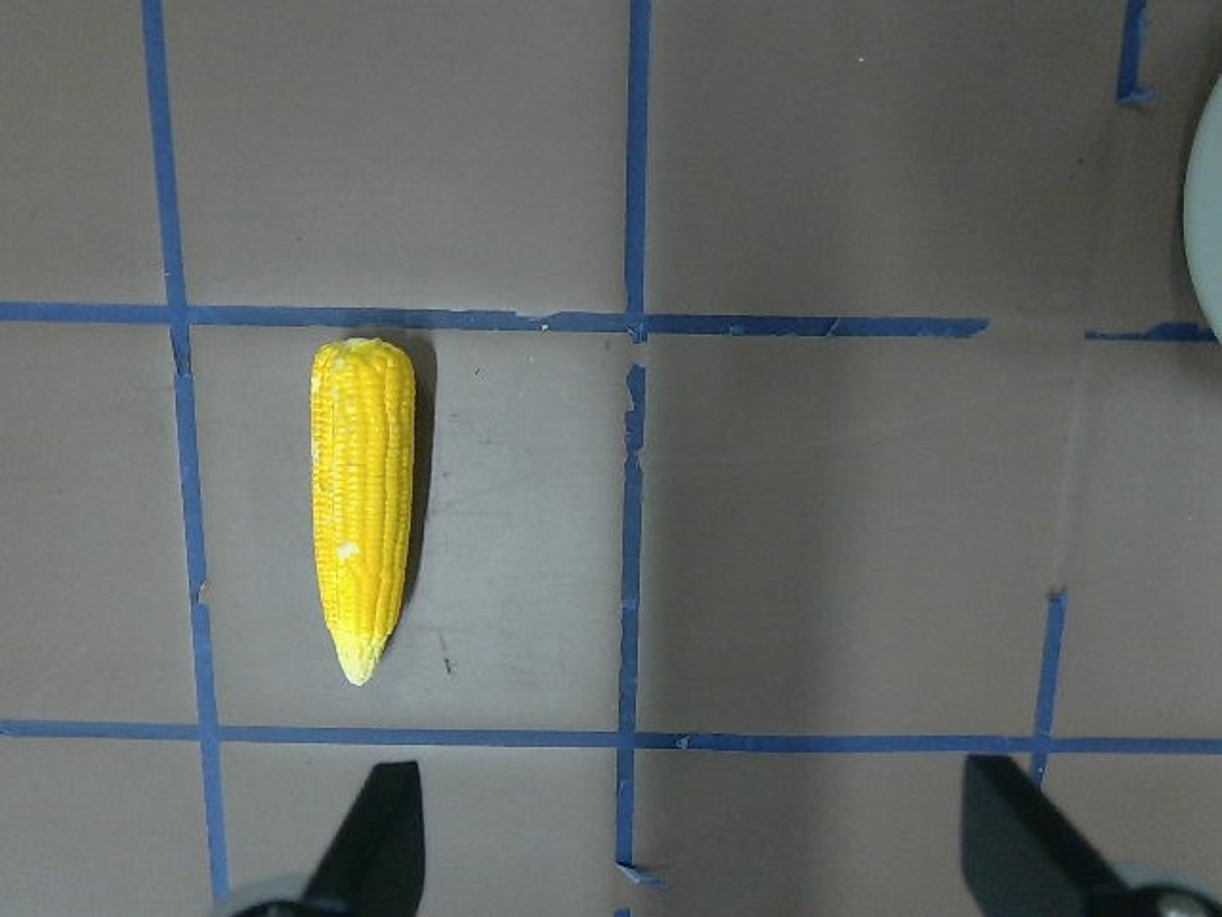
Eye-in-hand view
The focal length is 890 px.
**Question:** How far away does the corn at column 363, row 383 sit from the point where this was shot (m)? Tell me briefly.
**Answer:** The corn at column 363, row 383 lies at roughly 0.423 meters from the camera.

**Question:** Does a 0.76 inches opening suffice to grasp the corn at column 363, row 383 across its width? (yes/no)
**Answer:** no

